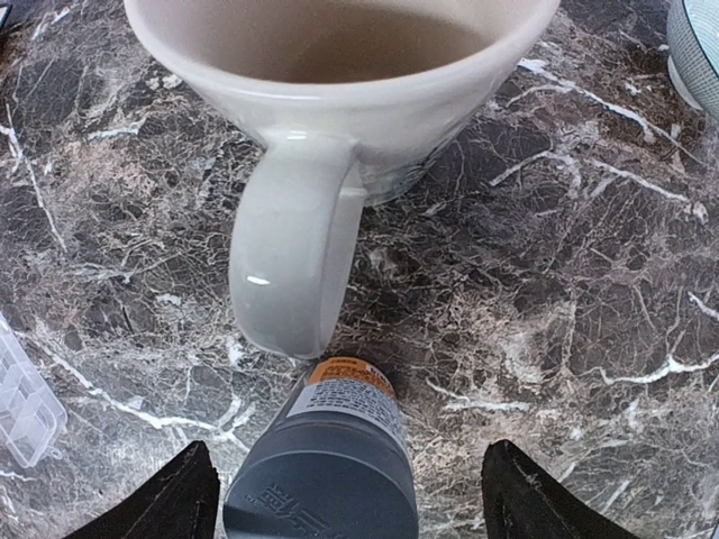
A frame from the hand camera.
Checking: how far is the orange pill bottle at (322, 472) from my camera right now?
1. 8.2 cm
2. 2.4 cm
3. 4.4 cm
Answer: 1. 8.2 cm
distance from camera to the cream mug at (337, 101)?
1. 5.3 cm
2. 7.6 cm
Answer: 1. 5.3 cm
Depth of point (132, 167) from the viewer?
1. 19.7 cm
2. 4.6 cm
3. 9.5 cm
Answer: 1. 19.7 cm
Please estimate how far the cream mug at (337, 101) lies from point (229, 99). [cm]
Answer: 1.8 cm
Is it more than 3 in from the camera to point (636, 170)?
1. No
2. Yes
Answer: 2. Yes
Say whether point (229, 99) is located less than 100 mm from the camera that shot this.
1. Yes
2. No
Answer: 1. Yes
